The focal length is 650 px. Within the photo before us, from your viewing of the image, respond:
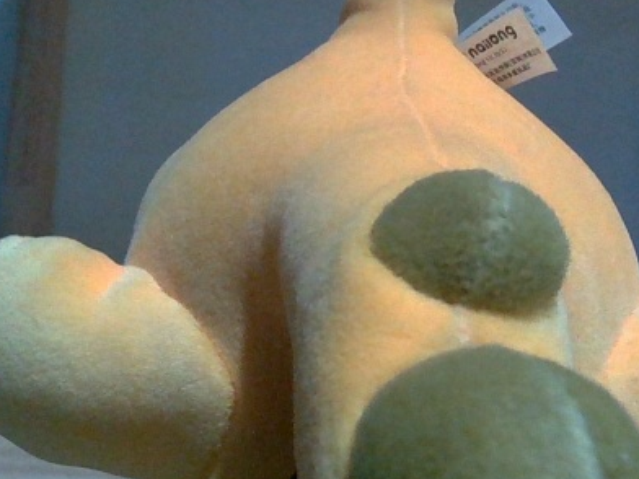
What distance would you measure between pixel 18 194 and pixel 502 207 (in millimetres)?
554

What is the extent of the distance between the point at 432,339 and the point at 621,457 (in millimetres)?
19

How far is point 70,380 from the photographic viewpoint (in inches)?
4.36

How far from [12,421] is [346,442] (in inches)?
3.03

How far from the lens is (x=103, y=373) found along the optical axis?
111mm

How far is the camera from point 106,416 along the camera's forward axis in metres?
0.112

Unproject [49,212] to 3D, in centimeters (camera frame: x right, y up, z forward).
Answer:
(-24.0, 2.4, 58.4)

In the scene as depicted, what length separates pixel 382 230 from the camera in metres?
0.070

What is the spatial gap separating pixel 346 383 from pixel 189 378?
0.055m

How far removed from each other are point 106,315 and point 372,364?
0.067m

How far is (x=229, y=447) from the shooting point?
11.5cm

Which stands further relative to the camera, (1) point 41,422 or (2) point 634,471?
(1) point 41,422

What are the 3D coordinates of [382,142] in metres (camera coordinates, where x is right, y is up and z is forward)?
(0.010, 0.016, 0.105)

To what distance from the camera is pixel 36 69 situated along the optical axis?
55.5 cm

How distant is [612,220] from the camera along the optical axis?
0.135 meters

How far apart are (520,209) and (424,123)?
0.167 ft

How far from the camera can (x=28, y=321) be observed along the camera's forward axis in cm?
11.2

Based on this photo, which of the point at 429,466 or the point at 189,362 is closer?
the point at 429,466

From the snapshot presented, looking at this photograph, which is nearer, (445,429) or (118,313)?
(445,429)

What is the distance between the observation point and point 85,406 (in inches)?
4.39

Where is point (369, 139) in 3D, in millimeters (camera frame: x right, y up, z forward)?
(8, 17, 107)
